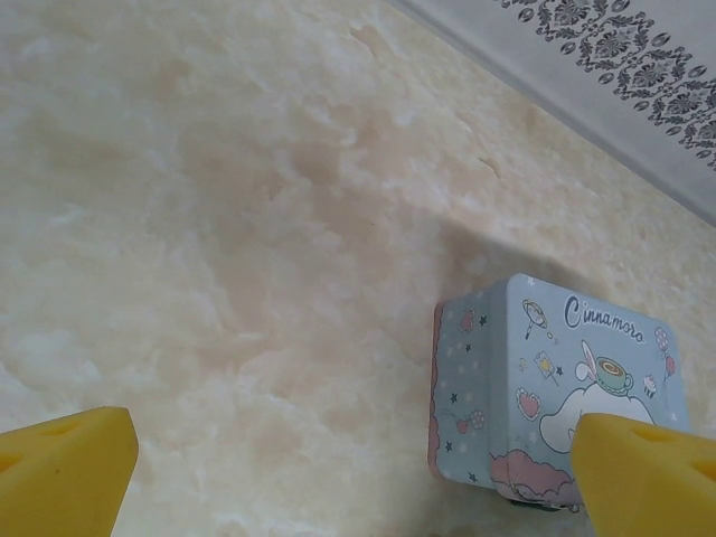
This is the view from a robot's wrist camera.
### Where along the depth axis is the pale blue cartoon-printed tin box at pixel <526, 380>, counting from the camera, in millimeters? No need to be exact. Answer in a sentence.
Seen from the camera, the pale blue cartoon-printed tin box at pixel <526, 380> lies at a depth of 250mm.

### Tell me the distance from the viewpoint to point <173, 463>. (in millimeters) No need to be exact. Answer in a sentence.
Seen from the camera, point <173, 463> lies at a depth of 226mm.

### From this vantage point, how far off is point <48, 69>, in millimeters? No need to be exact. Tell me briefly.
Along the camera's viewing axis, point <48, 69> is 252mm out.

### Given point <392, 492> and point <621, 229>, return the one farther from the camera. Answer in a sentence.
Of the pair point <392, 492> and point <621, 229>, the one farther out is point <621, 229>.

